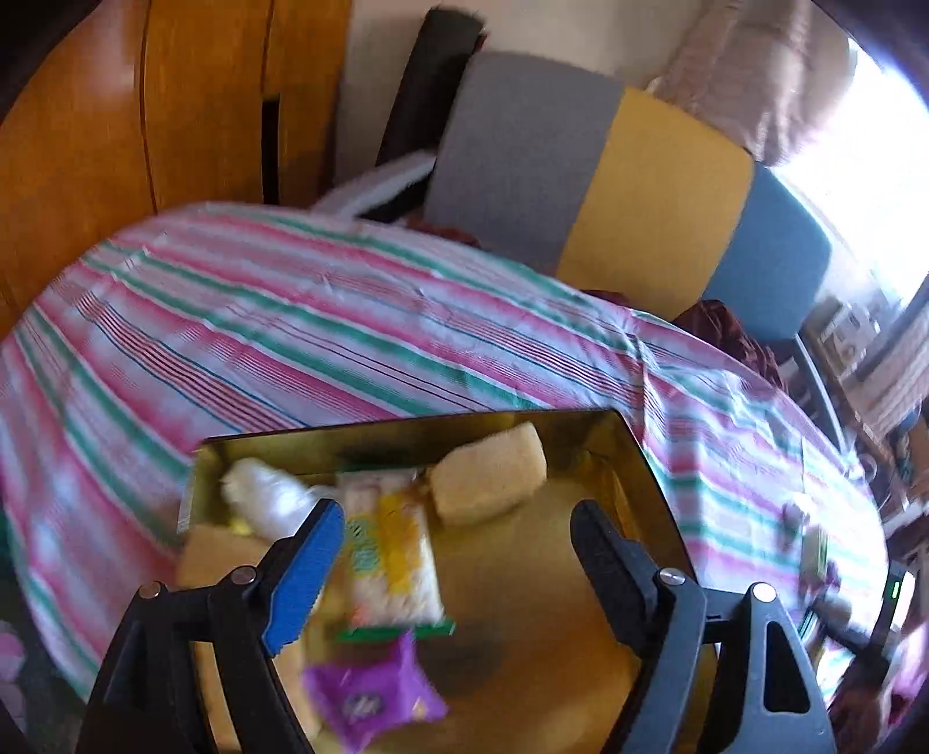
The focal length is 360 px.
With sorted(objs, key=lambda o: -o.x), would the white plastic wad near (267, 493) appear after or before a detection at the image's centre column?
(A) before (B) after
(B) after
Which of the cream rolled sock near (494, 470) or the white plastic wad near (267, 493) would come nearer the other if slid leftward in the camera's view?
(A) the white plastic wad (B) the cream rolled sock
(B) the cream rolled sock
